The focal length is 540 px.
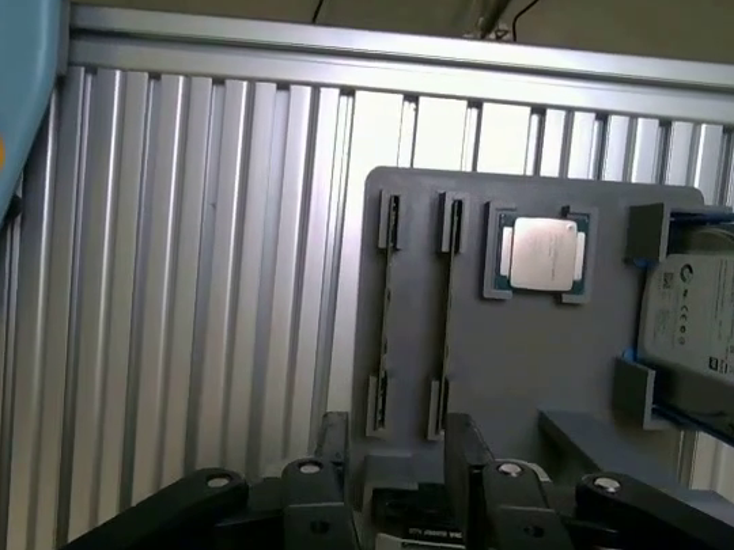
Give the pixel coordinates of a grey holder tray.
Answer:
[517, 389]

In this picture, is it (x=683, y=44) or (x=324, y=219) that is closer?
(x=324, y=219)

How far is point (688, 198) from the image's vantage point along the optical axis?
1.084ft

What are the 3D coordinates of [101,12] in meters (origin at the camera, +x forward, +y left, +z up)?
(0.318, 0.162, 0.160)

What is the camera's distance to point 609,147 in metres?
0.34

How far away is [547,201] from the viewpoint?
0.33 metres

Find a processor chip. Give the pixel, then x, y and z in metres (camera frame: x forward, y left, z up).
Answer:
(545, 253), at (0.316, -0.105, 0.013)

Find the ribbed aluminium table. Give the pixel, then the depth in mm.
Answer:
[192, 281], 332 mm

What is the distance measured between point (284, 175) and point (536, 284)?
6.50 inches

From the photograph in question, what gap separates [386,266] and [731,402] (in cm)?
18.7

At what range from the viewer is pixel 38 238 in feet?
1.08

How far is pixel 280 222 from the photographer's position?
33.2 centimetres

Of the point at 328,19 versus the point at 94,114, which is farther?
the point at 328,19

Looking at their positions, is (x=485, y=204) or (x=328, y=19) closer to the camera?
(x=485, y=204)

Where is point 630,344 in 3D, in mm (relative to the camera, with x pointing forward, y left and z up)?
(334, -163, -43)

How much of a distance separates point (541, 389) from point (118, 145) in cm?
30.3

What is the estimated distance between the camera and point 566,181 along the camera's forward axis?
32.8cm

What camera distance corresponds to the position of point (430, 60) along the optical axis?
329 mm

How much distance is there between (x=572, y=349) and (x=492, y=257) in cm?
7.9

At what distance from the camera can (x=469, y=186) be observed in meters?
0.33
